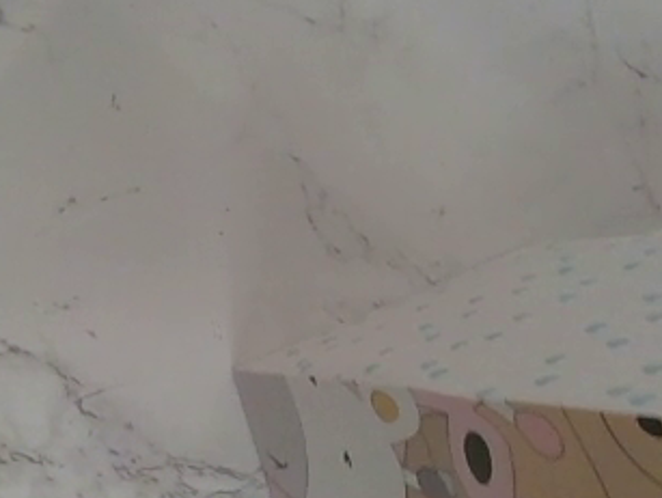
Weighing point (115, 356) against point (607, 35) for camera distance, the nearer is point (115, 356).
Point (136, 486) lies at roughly 19.7 cm from the camera.
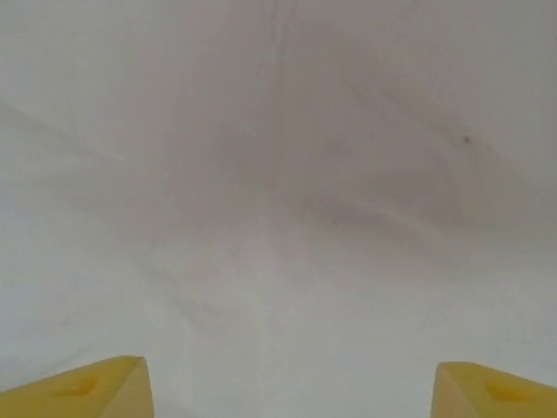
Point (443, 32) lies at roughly 13.3 cm from the camera.
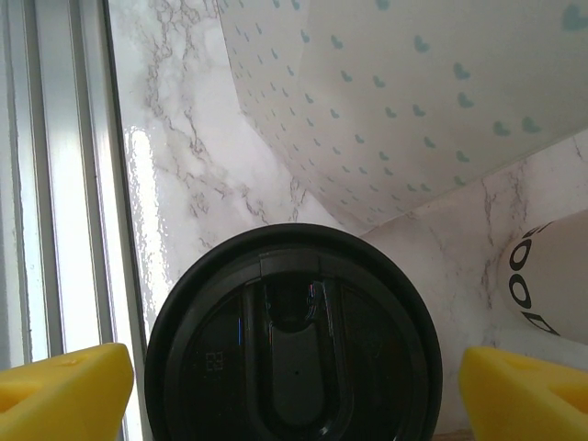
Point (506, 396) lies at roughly 7.4 cm from the camera.
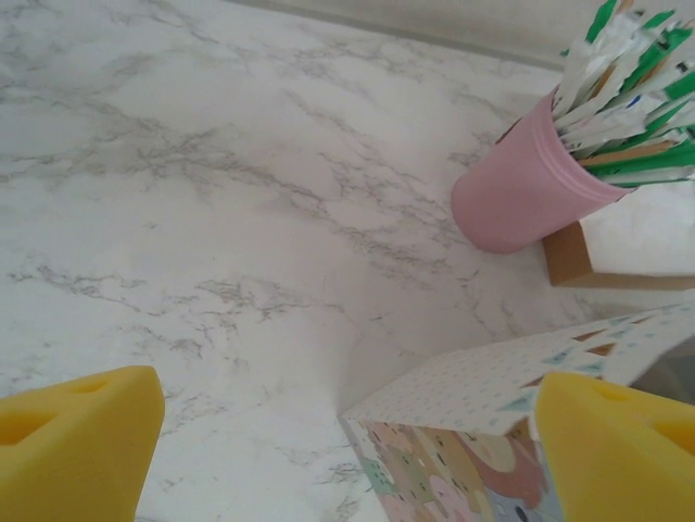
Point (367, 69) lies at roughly 50.0 cm from the camera.
